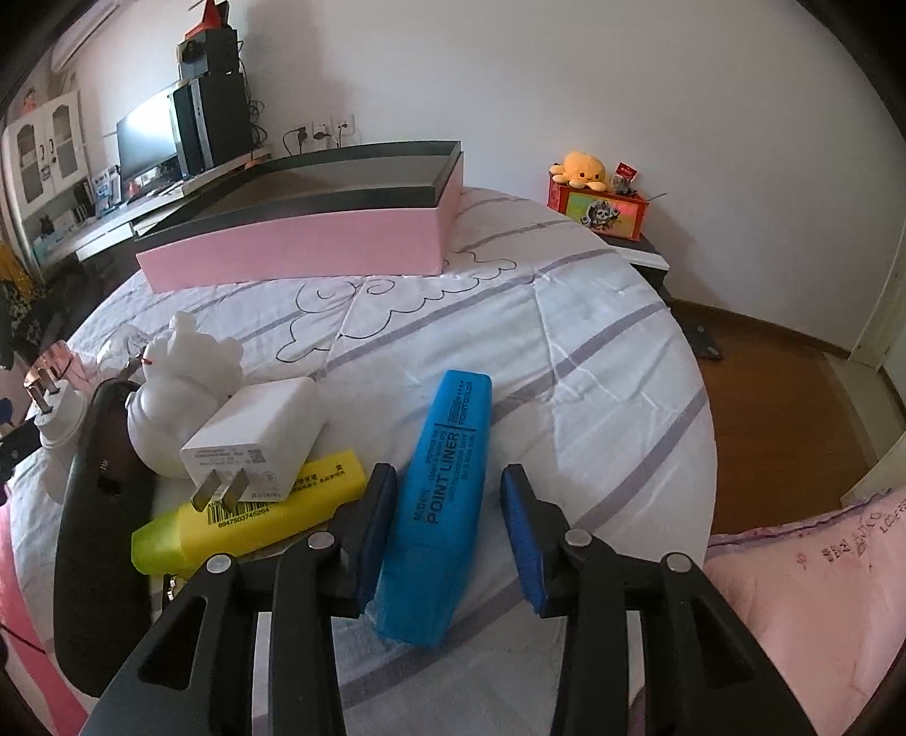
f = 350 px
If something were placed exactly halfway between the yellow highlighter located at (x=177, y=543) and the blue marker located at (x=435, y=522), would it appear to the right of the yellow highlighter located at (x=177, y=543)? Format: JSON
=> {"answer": "yes"}
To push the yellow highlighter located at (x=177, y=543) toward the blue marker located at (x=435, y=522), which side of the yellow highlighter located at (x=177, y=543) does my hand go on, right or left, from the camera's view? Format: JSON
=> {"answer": "left"}
